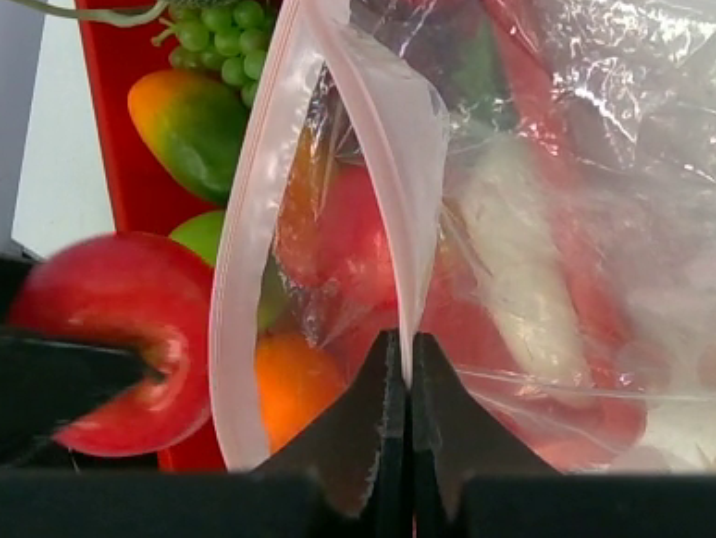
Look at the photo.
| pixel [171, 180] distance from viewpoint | 47.9 centimetres |
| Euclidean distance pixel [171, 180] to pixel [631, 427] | 33.1 centimetres |
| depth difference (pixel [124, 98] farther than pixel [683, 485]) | 44.6 centimetres |
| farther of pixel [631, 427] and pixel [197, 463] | pixel [197, 463] |
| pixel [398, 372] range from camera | 12.0 centimetres |
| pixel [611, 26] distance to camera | 30.9 centimetres |
